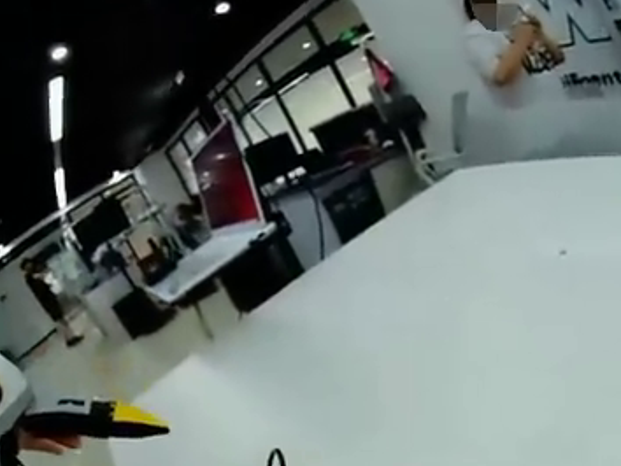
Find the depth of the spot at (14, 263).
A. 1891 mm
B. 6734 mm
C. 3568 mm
C.
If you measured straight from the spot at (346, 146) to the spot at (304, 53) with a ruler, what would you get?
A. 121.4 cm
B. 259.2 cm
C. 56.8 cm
A.
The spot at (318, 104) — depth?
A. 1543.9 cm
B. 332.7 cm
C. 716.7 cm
B.
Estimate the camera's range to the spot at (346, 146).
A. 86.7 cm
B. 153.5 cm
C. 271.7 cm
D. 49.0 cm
C.
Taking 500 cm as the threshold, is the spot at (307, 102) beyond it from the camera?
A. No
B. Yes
A.
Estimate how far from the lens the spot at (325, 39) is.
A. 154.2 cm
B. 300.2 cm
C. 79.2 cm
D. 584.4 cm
B.
